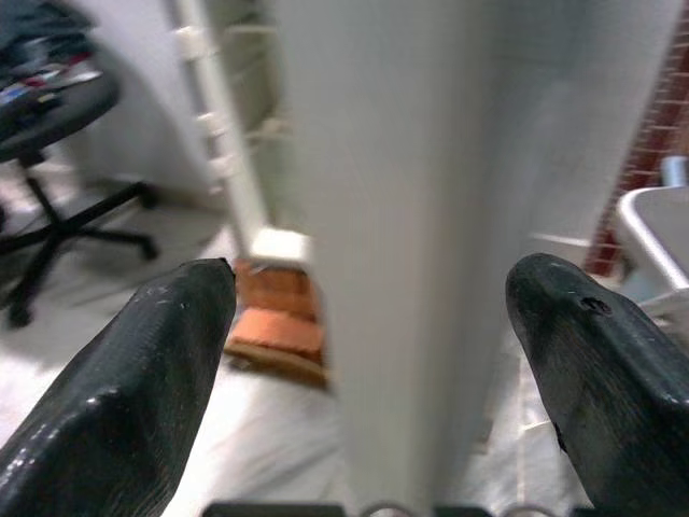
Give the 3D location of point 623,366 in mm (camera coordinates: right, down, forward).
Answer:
(40, 16, 63)

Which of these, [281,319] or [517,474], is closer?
[517,474]

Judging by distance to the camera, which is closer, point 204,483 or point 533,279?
point 533,279

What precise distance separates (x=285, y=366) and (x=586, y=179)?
776 millimetres

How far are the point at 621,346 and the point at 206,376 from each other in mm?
71

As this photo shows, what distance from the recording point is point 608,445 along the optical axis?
0.066 meters

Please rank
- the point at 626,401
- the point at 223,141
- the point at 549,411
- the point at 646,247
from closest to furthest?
the point at 626,401
the point at 549,411
the point at 646,247
the point at 223,141

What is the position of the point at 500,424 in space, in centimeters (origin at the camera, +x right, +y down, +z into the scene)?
(28.7, 31.6, 82.8)

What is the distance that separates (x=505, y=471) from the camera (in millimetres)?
766

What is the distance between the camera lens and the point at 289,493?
0.779 m

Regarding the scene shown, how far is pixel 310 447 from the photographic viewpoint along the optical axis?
83.0 centimetres

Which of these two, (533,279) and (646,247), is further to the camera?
(646,247)

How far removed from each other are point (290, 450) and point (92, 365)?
0.847 metres

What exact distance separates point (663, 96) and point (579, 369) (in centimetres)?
100.9

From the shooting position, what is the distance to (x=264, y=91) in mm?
838

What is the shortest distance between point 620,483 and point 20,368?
1252mm

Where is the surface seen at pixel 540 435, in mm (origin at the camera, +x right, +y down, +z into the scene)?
(356, 328, 805)

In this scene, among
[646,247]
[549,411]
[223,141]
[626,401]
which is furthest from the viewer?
[223,141]

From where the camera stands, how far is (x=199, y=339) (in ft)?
0.256

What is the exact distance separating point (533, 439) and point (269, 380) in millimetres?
532

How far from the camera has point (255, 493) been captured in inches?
30.79

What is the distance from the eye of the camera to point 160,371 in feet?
0.209

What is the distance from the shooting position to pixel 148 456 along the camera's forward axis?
63 millimetres
